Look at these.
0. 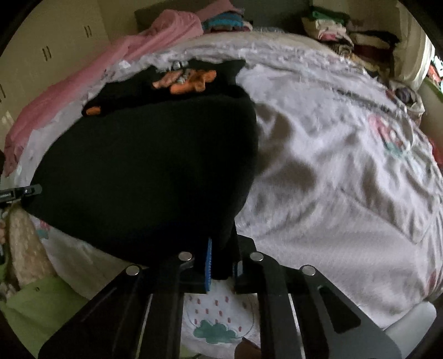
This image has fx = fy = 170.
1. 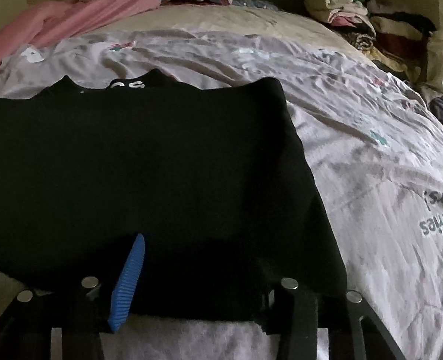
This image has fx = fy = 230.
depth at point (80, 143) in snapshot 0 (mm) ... 201
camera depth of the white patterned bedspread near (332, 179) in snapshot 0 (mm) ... 130
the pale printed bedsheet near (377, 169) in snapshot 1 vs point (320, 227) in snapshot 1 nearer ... point (320, 227) in snapshot 1
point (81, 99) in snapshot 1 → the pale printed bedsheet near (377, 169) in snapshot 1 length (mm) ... 322
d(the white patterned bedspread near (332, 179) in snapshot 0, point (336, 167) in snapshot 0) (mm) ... 12
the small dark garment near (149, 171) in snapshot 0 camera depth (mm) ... 152
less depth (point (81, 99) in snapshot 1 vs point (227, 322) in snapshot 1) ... point (227, 322) in snapshot 1
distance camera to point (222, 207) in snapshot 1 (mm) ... 139
